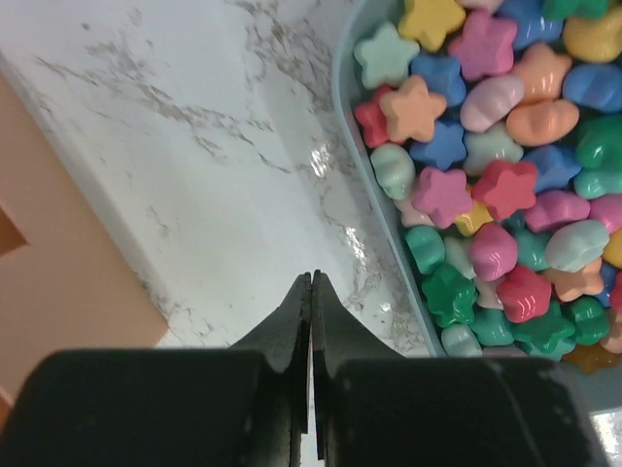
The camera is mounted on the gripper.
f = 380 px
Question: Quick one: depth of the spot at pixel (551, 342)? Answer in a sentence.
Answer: The distance from the camera to the spot at pixel (551, 342) is 16.8 cm.

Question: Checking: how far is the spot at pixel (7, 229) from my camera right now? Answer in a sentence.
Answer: From where the picture was taken, the spot at pixel (7, 229) is about 18.0 cm away.

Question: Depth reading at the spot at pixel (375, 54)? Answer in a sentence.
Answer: The range from the camera to the spot at pixel (375, 54) is 14.5 cm.

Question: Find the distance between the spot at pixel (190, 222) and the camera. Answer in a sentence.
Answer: The distance between the lens and the spot at pixel (190, 222) is 20.4 cm.

